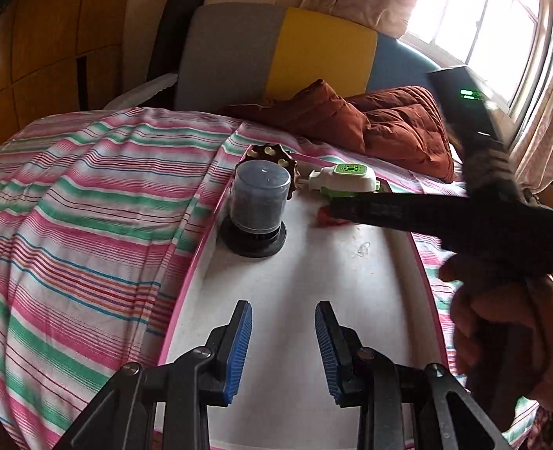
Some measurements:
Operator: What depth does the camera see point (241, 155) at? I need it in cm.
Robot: 32.5
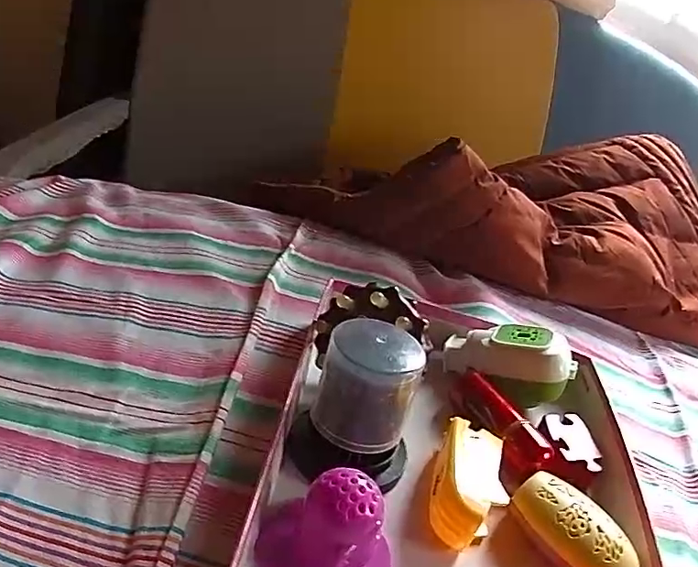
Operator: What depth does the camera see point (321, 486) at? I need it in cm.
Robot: 19.0
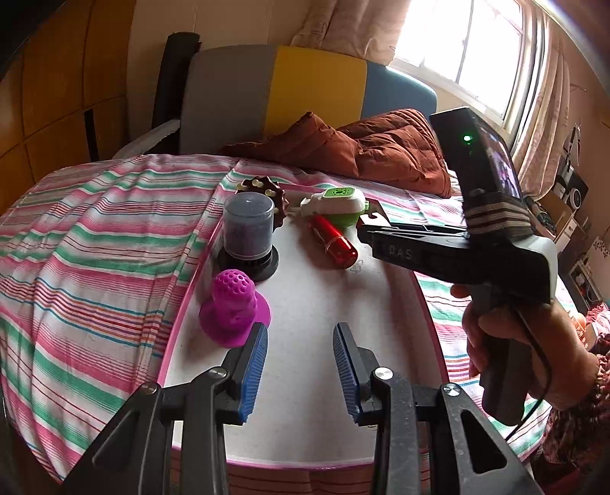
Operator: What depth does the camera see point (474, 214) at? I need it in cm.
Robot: 9.8
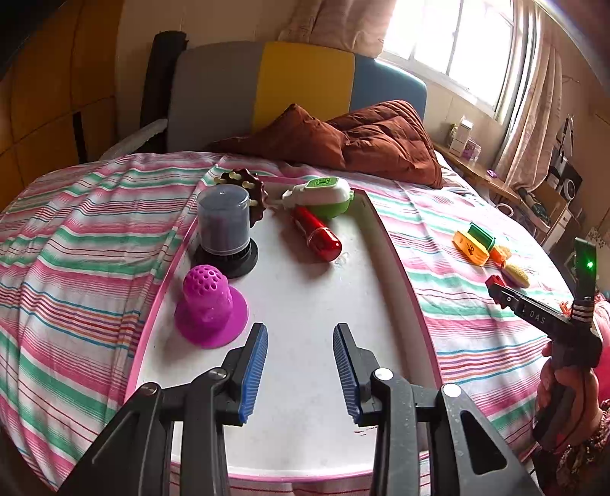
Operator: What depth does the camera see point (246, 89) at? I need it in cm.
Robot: 70.7
